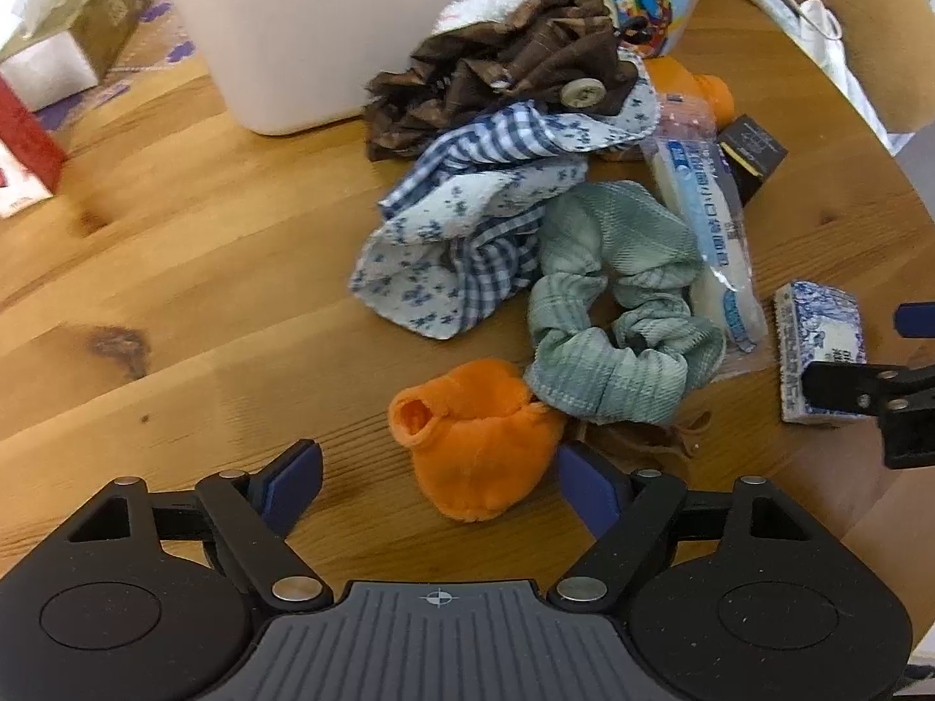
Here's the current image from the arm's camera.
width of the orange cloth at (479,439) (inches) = 1.9
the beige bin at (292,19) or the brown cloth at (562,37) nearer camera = brown cloth
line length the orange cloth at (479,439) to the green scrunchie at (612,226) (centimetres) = 8.8
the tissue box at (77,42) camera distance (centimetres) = 22.1
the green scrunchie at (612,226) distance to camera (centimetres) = 16.2
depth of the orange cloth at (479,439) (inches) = 5.9
